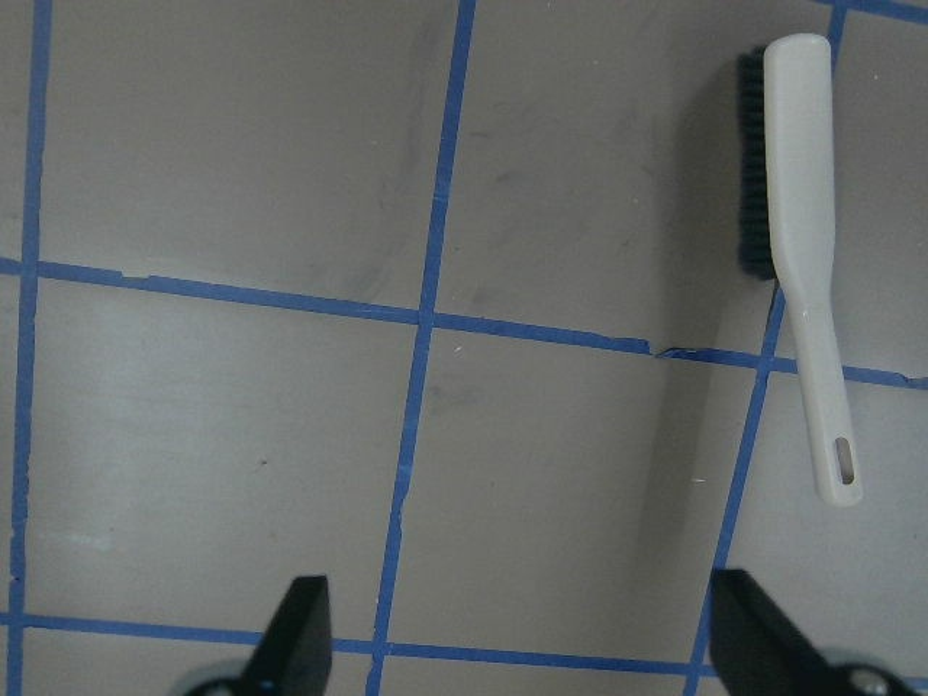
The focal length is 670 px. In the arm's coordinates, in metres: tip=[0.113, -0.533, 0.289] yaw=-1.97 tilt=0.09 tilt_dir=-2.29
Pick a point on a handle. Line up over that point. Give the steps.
Handle: at (833, 442)
Going straight down, the gripper lands at: (447, 382)
Offset right in the picture ≈ 0.221 m
Offset up in the picture ≈ -0.028 m
Picture right, in the arm's axes = (cos(yaw), sin(yaw)) = (cos(-1.97), sin(-1.97)) = (-0.389, -0.921)
Picture up, in the arm's axes = (-sin(yaw), cos(yaw)) = (0.921, -0.389)
Move = offset right × picture right + offset up × picture up = 0.221 × (-0.389, -0.921) + (-0.028) × (0.921, -0.389) = (-0.112, -0.193) m
Target = tip + move = (0.113, -0.533) + (-0.112, -0.193) = (0.001, -0.726) m
Length of the move = √((-0.112)² + (-0.193)²) = 0.223 m
Lined up before the move (within 0.02 m)? 0.223 ≥ 0.02, so no
